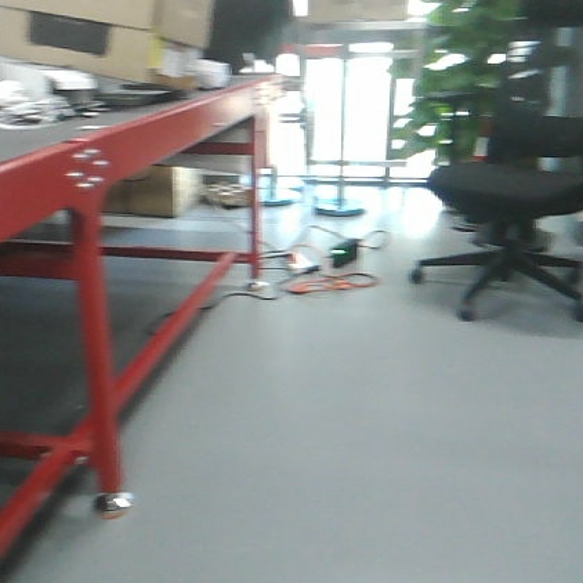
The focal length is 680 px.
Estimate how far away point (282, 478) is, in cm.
162.2
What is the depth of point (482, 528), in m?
1.425
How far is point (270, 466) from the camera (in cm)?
165.3
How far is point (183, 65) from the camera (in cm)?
180.3
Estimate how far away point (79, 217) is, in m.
1.209
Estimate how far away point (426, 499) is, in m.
1.525
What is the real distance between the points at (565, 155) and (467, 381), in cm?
102.2
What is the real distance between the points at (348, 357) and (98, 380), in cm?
102.3
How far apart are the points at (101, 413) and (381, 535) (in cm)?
63.8
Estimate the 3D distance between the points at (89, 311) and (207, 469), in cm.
55.7
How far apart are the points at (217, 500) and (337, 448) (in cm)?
34.7
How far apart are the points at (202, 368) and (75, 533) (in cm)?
78.2
